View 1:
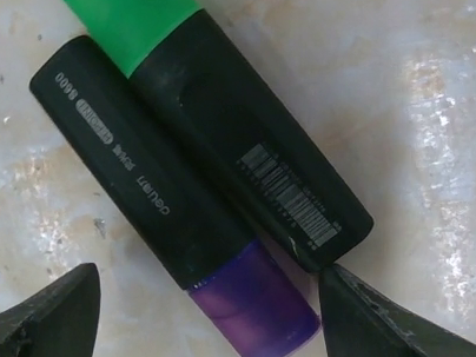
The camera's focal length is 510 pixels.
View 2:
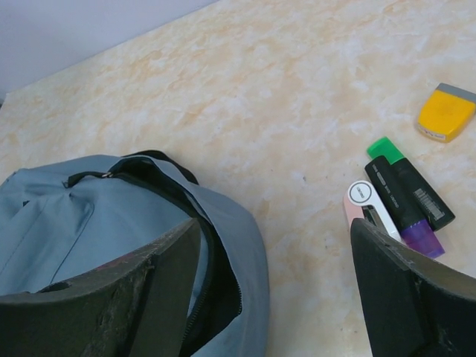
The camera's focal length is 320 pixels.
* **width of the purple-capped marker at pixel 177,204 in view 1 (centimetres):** 2
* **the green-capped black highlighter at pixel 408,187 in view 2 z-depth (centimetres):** 30
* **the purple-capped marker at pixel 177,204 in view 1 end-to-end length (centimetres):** 11
